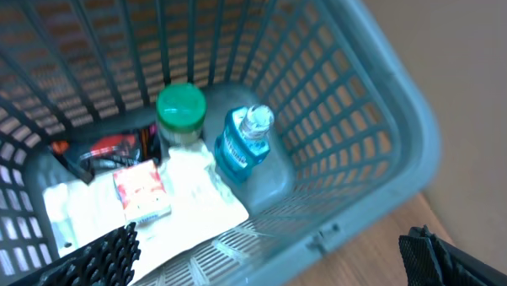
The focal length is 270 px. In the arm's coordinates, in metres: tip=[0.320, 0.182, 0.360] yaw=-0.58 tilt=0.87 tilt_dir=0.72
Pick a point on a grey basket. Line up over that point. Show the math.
Grey basket: pixel (95, 49)
Spot straight below the gripper: (199, 250)
Offset right in the picture ≈ -0.135 m
Offset up in the picture ≈ 0.197 m
Picture right, in the arm's axes = (cos(yaw), sin(yaw)) = (cos(-0.58), sin(-0.58)) = (0.836, -0.548)
Picture up, in the arm's axes = (-sin(yaw), cos(yaw)) = (0.548, 0.836)
Move = offset right × picture right + offset up × picture up = -0.135 × (0.836, -0.548) + 0.197 × (0.548, 0.836) = (-0.005, 0.239) m
New position = tip + move = (0.320, 0.182) + (-0.005, 0.239) = (0.315, 0.421) m
Length of the move = √((-0.005)² + 0.239²) = 0.239 m
Lined up before the move (within 0.02 m)? 0.239 ≥ 0.02, so no
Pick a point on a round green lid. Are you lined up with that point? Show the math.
Round green lid: pixel (181, 104)
Spot straight below the gripper: (199, 250)
Offset right in the picture ≈ -0.044 m
Offset up in the picture ≈ 0.184 m
Picture right, in the arm's axes = (cos(yaw), sin(yaw)) = (cos(-0.58), sin(-0.58)) = (0.836, -0.548)
Picture up, in the arm's axes = (-sin(yaw), cos(yaw)) = (0.548, 0.836)
Move = offset right × picture right + offset up × picture up = -0.044 × (0.836, -0.548) + 0.184 × (0.548, 0.836) = (0.064, 0.178) m
New position = tip + move = (0.320, 0.182) + (0.064, 0.178) = (0.384, 0.360) m
Length of the move = √(0.064² + 0.178²) = 0.189 m
Lined up (within 0.02 m)? 0.189 ≥ 0.02, so no
